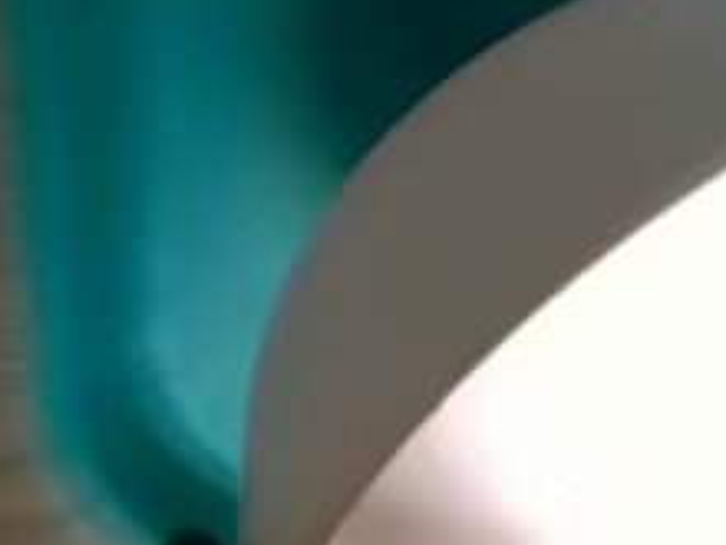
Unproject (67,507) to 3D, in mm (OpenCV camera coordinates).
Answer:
(-52, 41, 185)

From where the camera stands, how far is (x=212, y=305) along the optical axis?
6.33 inches

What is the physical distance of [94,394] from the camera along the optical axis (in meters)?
0.163

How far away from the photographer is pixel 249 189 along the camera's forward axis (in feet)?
0.494

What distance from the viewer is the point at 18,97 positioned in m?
0.142

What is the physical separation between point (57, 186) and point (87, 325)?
0.89 inches

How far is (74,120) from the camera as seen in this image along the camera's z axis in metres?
0.142

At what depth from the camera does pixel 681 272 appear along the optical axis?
129 millimetres

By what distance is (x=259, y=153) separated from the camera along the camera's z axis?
14.8 cm

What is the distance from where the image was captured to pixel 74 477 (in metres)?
0.168

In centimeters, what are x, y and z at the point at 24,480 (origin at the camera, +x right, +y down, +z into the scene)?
(-5.9, 3.6, 18.2)

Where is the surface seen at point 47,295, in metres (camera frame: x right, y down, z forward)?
(-0.046, 0.003, 0.153)

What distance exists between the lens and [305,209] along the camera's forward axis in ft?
0.501
